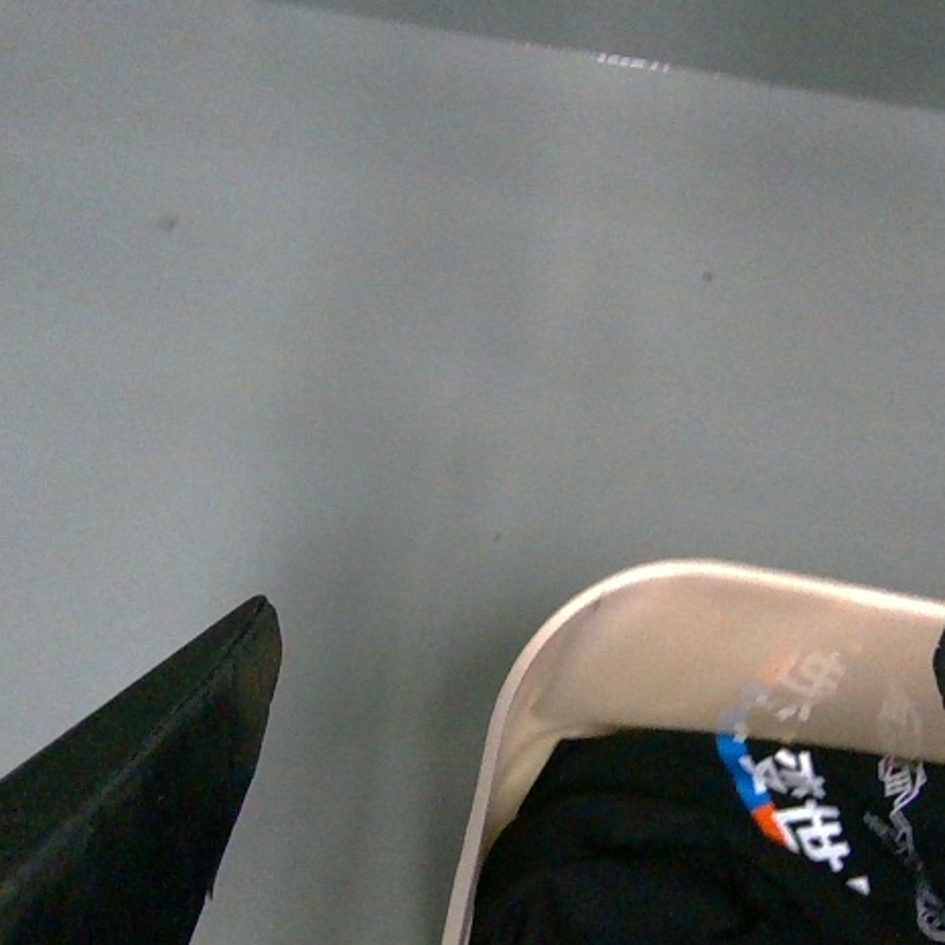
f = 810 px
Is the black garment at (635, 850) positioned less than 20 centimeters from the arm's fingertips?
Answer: no
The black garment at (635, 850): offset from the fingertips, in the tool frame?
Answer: right 3.4 centimeters, then down 22.8 centimeters, then forward 13.1 centimeters
